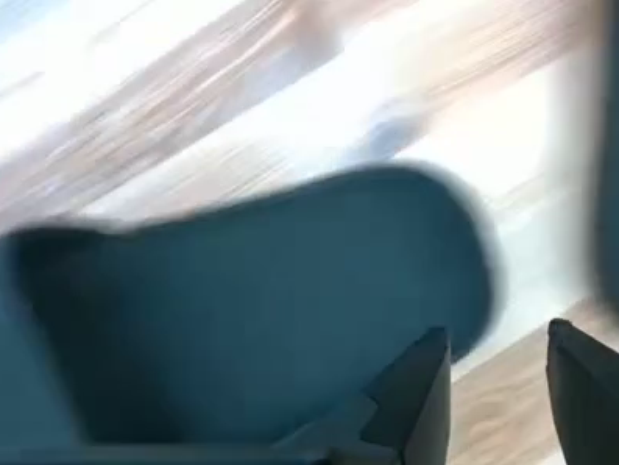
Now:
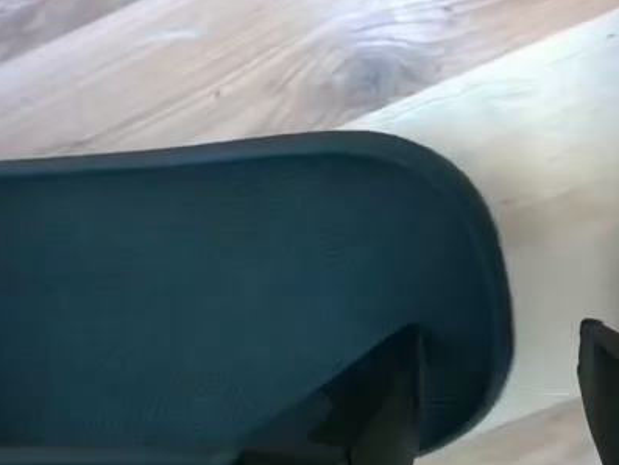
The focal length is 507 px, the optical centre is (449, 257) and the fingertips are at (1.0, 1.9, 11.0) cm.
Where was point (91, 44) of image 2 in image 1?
[213, 144]
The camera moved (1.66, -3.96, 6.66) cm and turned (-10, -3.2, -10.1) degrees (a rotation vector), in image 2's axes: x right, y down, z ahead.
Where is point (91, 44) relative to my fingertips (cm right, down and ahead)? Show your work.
In image 1: (213, 144)
Lens distortion: small
Without the rotation = (213, 144) rotated by (10, 3.2, 10.1) degrees = (265, 11)
Parallax in x = 265 - 91 = 174 px
Pixels from centre = 265 - 449 = -184 px
Depth = (focal length · move right - pixels from centre · move ahead) / parallax = (507 · 1.66 - (-184) · 6.66) / 174 = (841.62 - (-1225.44)) / 174 = 2067.06 / 174 = 11.9 cm
Right of the camera = (x - centre x) · depth / focal length = (91 - 449) · 11.9 / 507 = -8.4 cm
Down from the camera = (y - centre y) · depth / focal length = (44 - 257) · 11.9 / 507 = -5.0 cm
From the fingertips = (right, down, depth) - fingertips = (-8.4, -5.0, 11.9) - (1.0, 1.9, 11.0) = (-9.4, -6.9, 0.9) cm
Is that point where the fingertips would close? no
